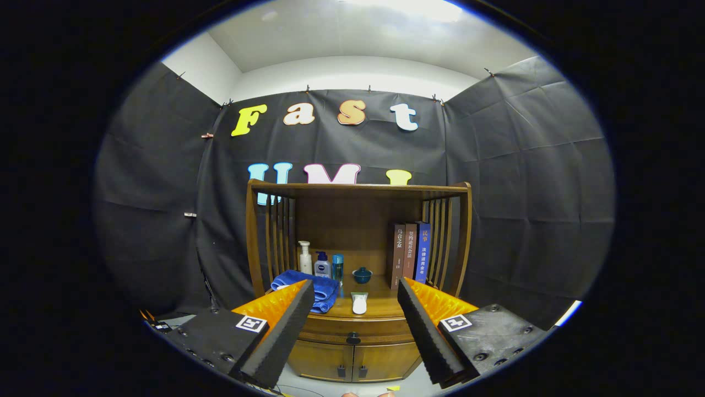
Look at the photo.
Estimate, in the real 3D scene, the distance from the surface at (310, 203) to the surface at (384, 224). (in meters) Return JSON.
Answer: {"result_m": 0.312}
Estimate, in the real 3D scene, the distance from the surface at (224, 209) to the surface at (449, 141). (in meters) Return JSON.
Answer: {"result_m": 1.666}
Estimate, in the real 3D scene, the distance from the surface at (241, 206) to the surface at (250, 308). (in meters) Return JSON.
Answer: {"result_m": 1.140}
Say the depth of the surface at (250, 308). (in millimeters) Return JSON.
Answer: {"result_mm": 79}
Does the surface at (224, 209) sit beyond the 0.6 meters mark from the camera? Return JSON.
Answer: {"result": true}
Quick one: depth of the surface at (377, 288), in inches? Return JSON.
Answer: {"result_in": 22.2}
